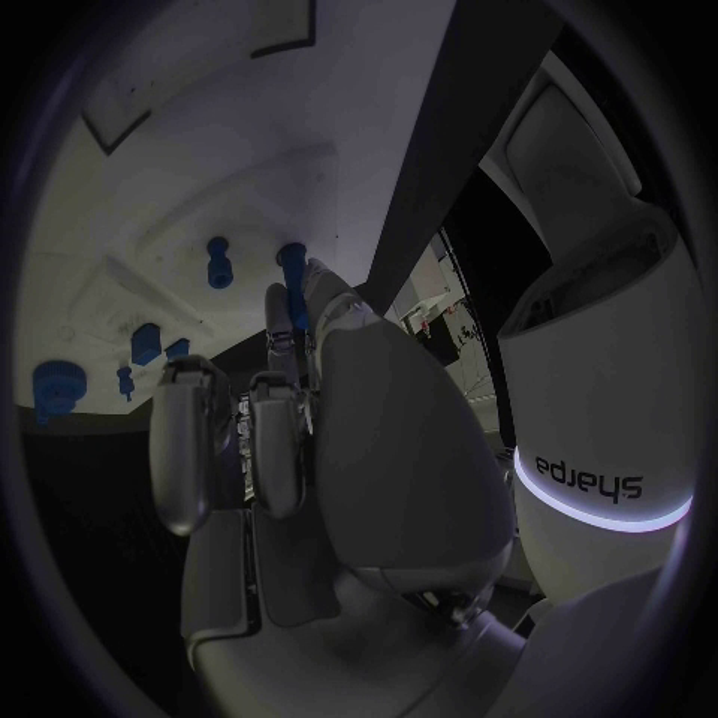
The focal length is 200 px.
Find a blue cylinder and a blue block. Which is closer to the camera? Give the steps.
Blue cylinder: at (220, 275), depth: about 8.8 cm
Blue block: at (180, 347), depth: about 13.3 cm
Depths: 8.8 < 13.3
Closer: blue cylinder
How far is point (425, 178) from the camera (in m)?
0.127
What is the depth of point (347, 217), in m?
0.133
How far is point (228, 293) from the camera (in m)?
0.130
